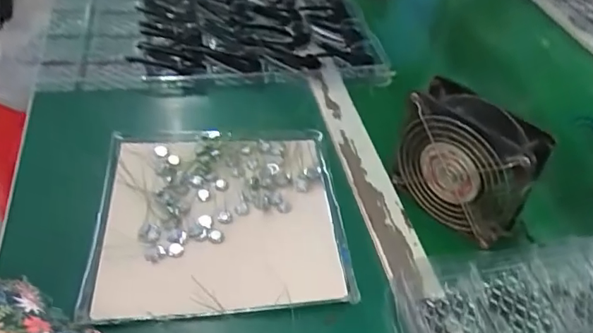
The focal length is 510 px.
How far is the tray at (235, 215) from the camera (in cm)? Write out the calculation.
Opposite edges: (74, 311), (359, 292)
True size ≈ 25.0 cm
Size in pixels = √((359 - 74)² + (311 - 292)²) = 286 px
Distance = focal length · true size / size in pixels = 510 · 25.0 / 286 = 44.6 cm
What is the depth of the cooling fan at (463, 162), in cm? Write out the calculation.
Opposite edges: (409, 96), (541, 171)
True size ≈ 13.4 cm
Size in pixels = √((541 - 409)² + (171 - 96)²) = 152 px
Distance = focal length · true size / size in pixels = 510 · 13.4 / 152 = 45.0 cm
